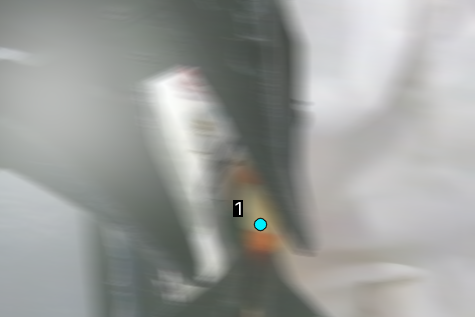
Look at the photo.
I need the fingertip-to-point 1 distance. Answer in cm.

~1.4 cm

